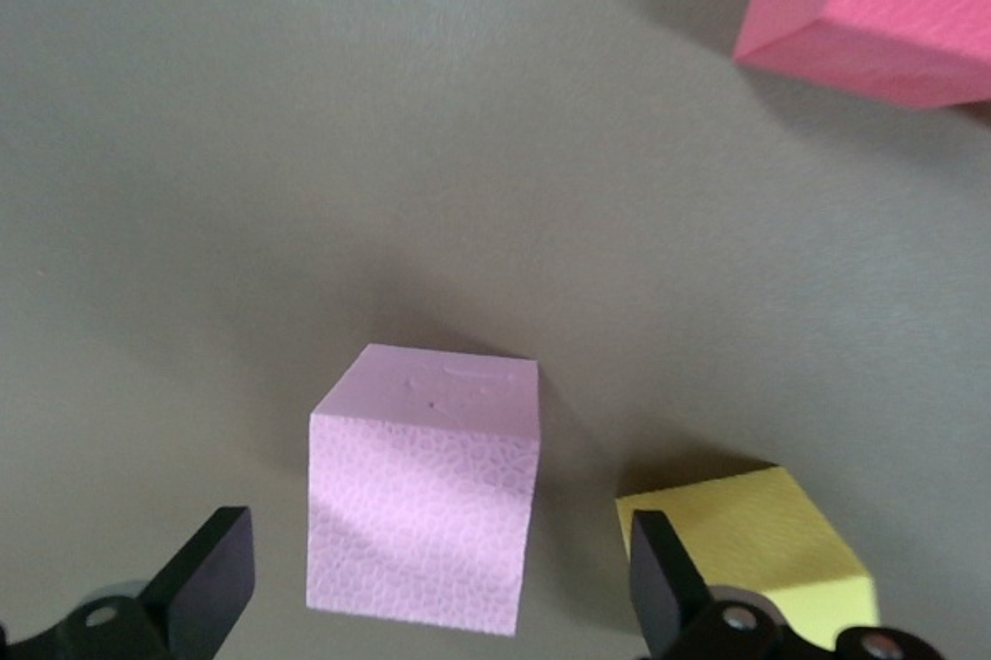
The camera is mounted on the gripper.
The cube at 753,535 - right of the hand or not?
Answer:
yep
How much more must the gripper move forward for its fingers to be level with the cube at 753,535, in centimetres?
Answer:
2.9 cm
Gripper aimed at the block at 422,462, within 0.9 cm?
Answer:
nope
